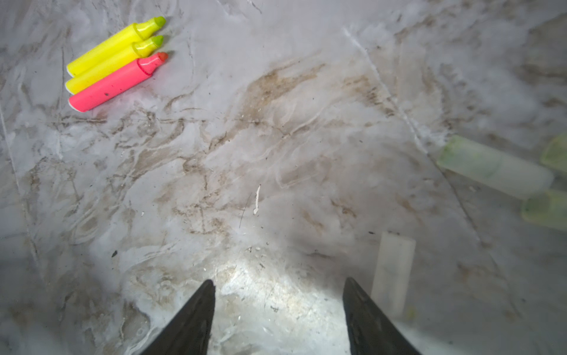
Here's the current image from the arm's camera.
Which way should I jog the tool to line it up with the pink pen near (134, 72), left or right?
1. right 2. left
2

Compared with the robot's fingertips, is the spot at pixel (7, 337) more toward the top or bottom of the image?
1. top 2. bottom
2

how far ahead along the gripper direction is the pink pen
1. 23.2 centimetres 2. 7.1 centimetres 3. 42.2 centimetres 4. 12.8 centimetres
4

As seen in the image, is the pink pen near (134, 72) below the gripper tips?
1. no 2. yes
1

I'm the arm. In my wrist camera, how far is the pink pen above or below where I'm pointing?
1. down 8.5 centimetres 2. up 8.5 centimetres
2

